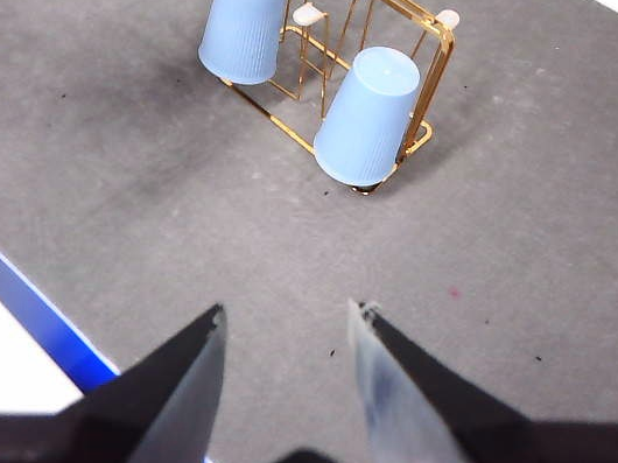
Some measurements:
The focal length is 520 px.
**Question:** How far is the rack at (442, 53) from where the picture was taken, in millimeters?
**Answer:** Maybe 425 millimeters.

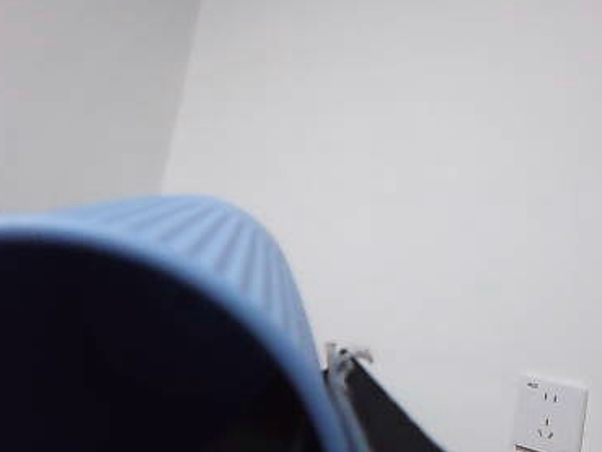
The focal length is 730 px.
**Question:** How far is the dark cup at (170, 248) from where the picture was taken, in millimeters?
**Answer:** Maybe 95 millimeters.

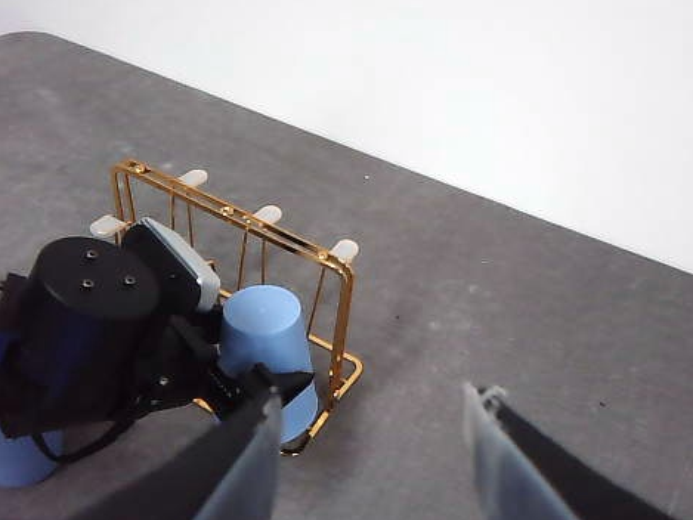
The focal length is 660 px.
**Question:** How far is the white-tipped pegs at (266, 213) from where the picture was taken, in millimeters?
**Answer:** Maybe 557 millimeters.

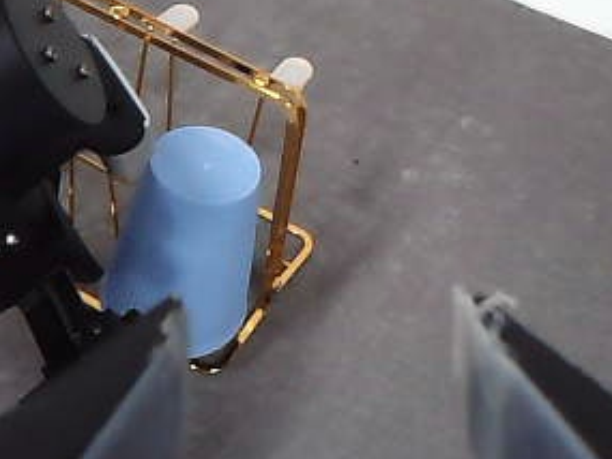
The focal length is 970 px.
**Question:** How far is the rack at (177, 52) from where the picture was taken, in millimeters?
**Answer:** Maybe 493 millimeters.

